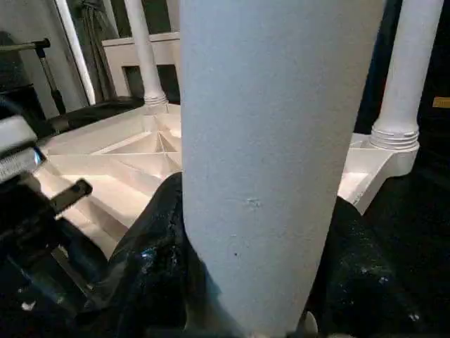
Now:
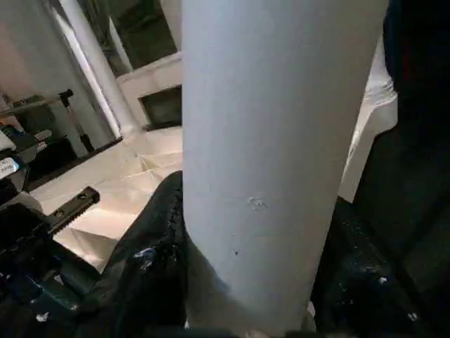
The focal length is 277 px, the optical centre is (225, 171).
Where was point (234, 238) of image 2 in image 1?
moved
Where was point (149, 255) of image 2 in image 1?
on the gripper
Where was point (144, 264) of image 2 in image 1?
on the gripper
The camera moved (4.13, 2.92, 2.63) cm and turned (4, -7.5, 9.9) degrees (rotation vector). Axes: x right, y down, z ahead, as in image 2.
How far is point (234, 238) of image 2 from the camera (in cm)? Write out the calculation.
In image 1: it moved, so can't triangulate
Depth: about 6.0 cm
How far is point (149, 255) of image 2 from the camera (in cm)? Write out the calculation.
In image 1: it moves with the camera, so can't triangulate
Depth: about 5.9 cm
